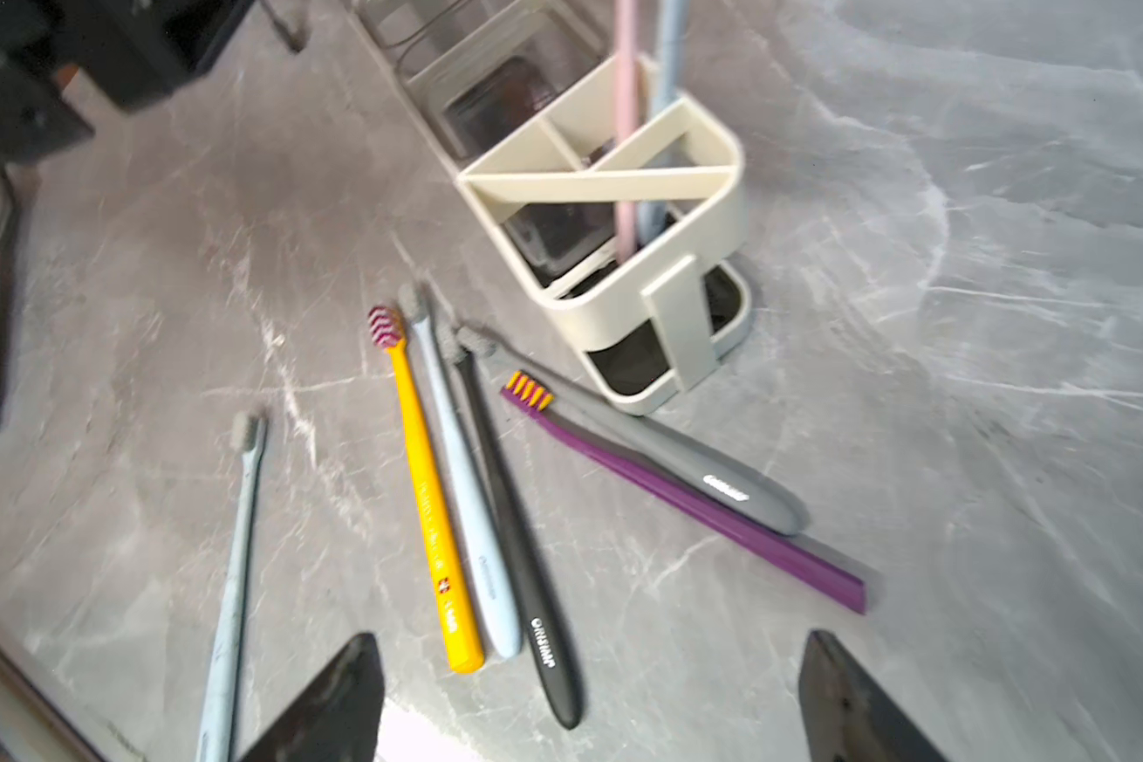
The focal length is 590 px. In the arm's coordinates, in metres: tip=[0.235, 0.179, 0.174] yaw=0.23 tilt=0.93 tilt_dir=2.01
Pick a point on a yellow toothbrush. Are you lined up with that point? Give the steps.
Yellow toothbrush: at (455, 608)
Going straight down, the gripper lands at: (706, 641)
Gap right in the image ≈ -0.108 m
Gap up in the image ≈ 0.011 m
Image right, in the arm's axes = (cos(yaw), sin(yaw)) = (cos(0.23), sin(0.23)) = (0.974, 0.228)
Image up, in the arm's axes = (-sin(yaw), cos(yaw)) = (-0.228, 0.974)
Move = gap right × image right + gap up × image up = -0.108 × (0.974, 0.228) + 0.011 × (-0.228, 0.974) = (-0.108, -0.014) m
Goal = tip + move = (0.235, 0.179) + (-0.108, -0.014) = (0.127, 0.165) m
Length of the move = √((-0.108)² + (-0.014)²) = 0.109 m
Lined up (within 0.02 m)? 0.109 ≥ 0.02, so no
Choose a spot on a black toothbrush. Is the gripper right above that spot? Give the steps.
Black toothbrush: at (536, 605)
Going straight down, the gripper lands at: (706, 641)
Gap right in the image ≈ -0.071 m
Gap up in the image ≈ 0.013 m
Image right, in the arm's axes = (cos(yaw), sin(yaw)) = (cos(0.23), sin(0.23)) = (0.974, 0.228)
Image up, in the arm's axes = (-sin(yaw), cos(yaw)) = (-0.228, 0.974)
Move = gap right × image right + gap up × image up = -0.071 × (0.974, 0.228) + 0.013 × (-0.228, 0.974) = (-0.072, -0.004) m
Goal = tip + move = (0.235, 0.179) + (-0.072, -0.004) = (0.163, 0.175) m
Length of the move = √((-0.072)² + (-0.004)²) = 0.072 m
Lined up (within 0.02 m)? 0.072 ≥ 0.02, so no
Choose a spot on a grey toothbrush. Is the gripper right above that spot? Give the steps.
Grey toothbrush: at (705, 470)
Going straight down, the gripper lands at: (706, 641)
Gap right in the image ≈ 0.006 m
Gap up in the image ≈ 0.063 m
Image right, in the arm's axes = (cos(yaw), sin(yaw)) = (cos(0.23), sin(0.23)) = (0.974, 0.228)
Image up, in the arm's axes = (-sin(yaw), cos(yaw)) = (-0.228, 0.974)
Move = gap right × image right + gap up × image up = 0.006 × (0.974, 0.228) + 0.063 × (-0.228, 0.974) = (-0.009, 0.063) m
Goal = tip + move = (0.235, 0.179) + (-0.009, 0.063) = (0.226, 0.242) m
Length of the move = √((-0.009)² + 0.063²) = 0.064 m
Lined up (within 0.02 m)? 0.064 ≥ 0.02, so no
